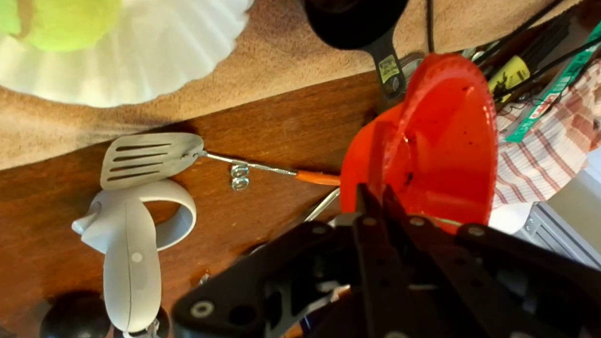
How far is the wooden table at (285, 124) from me, looking through this camera? Use inches.
Seen from the camera, the wooden table at (285, 124) lies at a depth of 14.3 inches.
Depth estimate for pixel (531, 300), please. Use inches.
Pixel (531, 300) appears at a camera distance of 4.1 inches.
Checking: how far is pixel (92, 149) from my camera right now? Use inches.
Pixel (92, 149) is at a depth of 11.6 inches.
How much larger is the depth of pixel (296, 110) than that of pixel (431, 299)? Use inches.
Behind pixel (431, 299), at a greater camera distance, sits pixel (296, 110), by 10.4 inches.
